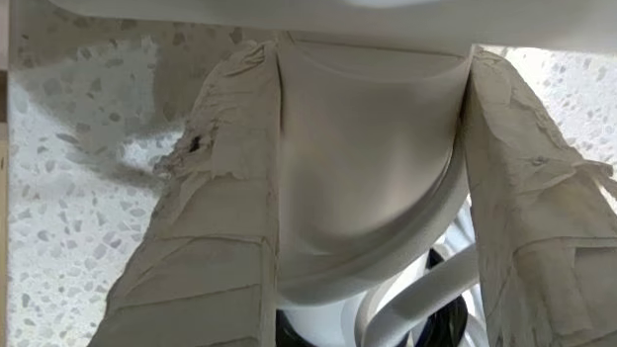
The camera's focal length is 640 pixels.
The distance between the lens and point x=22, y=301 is 205 mm.
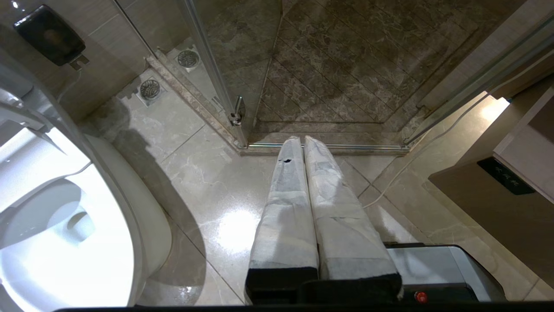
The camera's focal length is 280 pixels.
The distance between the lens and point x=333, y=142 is 1052 mm.
